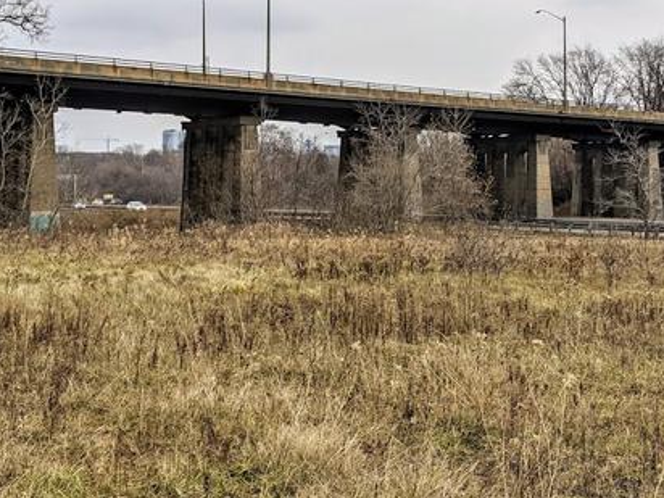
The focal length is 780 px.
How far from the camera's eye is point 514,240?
24697 millimetres

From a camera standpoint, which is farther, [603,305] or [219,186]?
[219,186]

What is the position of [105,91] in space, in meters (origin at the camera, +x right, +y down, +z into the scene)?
(-12.04, -8.53, 42.42)

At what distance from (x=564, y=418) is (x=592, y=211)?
6326cm

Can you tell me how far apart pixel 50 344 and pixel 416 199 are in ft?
101

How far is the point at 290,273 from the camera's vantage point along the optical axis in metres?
16.4

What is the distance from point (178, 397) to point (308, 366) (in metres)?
1.65

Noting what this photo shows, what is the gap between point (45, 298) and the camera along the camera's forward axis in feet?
39.3

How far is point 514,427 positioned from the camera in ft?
19.6

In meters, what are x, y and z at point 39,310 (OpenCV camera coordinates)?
(-3.85, 0.78, 10.86)

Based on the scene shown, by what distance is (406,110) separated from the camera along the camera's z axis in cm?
4875

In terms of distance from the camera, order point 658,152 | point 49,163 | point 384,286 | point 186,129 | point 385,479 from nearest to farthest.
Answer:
point 385,479, point 384,286, point 49,163, point 186,129, point 658,152

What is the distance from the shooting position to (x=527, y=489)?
4594 mm

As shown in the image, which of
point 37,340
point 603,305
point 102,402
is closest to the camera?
point 102,402

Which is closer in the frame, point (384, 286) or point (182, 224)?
point (384, 286)

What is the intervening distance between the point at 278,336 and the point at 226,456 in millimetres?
4167

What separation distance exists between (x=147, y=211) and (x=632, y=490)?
2535 inches

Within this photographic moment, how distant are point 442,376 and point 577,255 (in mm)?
13755

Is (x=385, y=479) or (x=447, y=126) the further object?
(x=447, y=126)

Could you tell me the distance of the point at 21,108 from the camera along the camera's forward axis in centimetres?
4142

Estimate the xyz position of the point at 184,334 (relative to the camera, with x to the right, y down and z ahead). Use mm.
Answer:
(-1662, 957, 9213)

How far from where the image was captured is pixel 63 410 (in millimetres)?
6417

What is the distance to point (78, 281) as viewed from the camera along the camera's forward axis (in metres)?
14.4
